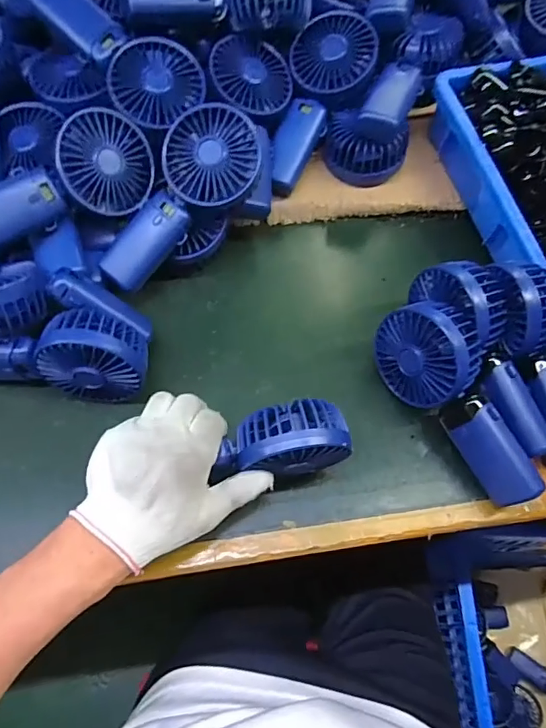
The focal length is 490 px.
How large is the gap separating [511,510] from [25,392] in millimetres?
448

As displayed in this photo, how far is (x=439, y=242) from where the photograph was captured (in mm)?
559

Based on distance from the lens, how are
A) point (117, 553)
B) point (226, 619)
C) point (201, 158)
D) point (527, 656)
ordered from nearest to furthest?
point (117, 553) → point (201, 158) → point (226, 619) → point (527, 656)

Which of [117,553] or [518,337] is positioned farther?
[518,337]

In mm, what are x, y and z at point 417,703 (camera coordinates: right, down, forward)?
(152, 360, 505)

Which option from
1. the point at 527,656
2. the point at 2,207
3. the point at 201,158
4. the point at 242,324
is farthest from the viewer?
the point at 527,656

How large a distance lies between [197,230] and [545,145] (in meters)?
0.353

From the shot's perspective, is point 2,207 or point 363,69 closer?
point 2,207

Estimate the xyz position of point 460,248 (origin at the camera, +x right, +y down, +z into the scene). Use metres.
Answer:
(0.197, -0.120, 0.549)

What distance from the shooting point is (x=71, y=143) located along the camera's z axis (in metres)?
0.431

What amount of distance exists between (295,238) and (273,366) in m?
0.164

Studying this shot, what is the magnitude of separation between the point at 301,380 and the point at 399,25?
1.259 feet

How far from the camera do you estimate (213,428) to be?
37.1 cm

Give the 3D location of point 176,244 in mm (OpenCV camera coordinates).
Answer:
(-91, -110, 466)

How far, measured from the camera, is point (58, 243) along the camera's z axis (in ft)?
1.459

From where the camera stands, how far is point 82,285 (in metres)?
0.415

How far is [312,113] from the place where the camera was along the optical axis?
53.7 cm

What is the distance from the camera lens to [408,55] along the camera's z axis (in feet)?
1.800

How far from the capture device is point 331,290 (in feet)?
1.724

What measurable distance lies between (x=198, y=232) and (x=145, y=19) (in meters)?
0.246

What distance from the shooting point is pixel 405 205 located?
566 mm

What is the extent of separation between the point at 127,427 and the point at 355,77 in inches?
16.75
